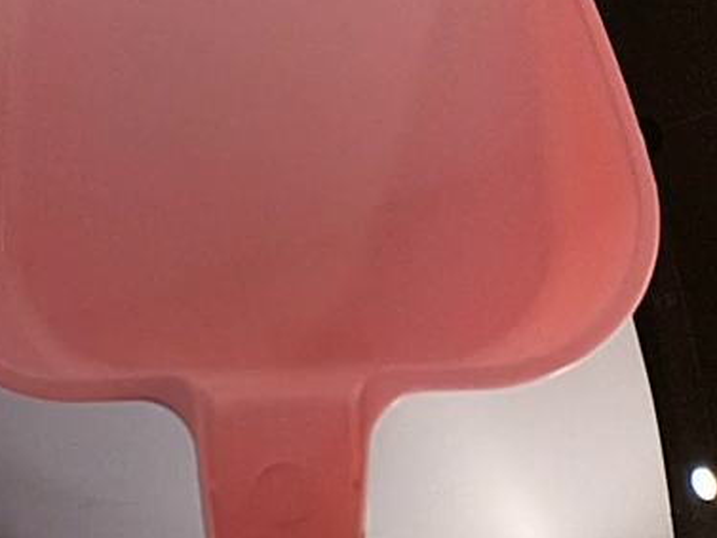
Let me know the depth of the pan located at (x=282, y=141). (Unit: millimeters)
=> From the viewpoint of this photo, the pan located at (x=282, y=141) is 140 mm away.
Next, the distance between the pan located at (x=282, y=141) and the surface at (x=162, y=244). (Unit: millimeters)
=> As the crow flies, the pan located at (x=282, y=141) to the surface at (x=162, y=244) is 34 mm.
what is the distance from camera to the surface at (x=678, y=424) minus the distance to the surface at (x=244, y=457)
(Unit: millimeters)
=> The range offset of the surface at (x=678, y=424) beyond the surface at (x=244, y=457) is 2529 mm.
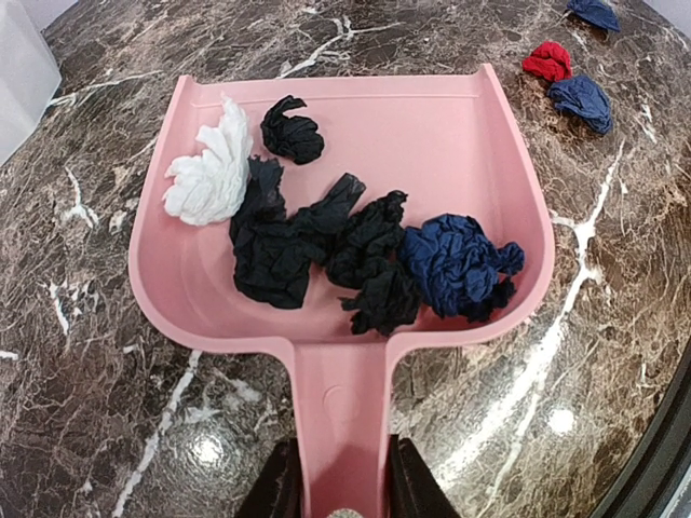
Let me know the depth of the pan located at (x=410, y=128). (Unit: millimeters)
=> From the viewpoint of this photo, the pan located at (x=410, y=128) is 143 mm away.
Next, the distance between the surface at (x=415, y=31) and the white wad located at (x=209, y=178). (Unit: millimeters)
=> As the crow flies, the surface at (x=415, y=31) to the white wad located at (x=209, y=178) is 220 mm.
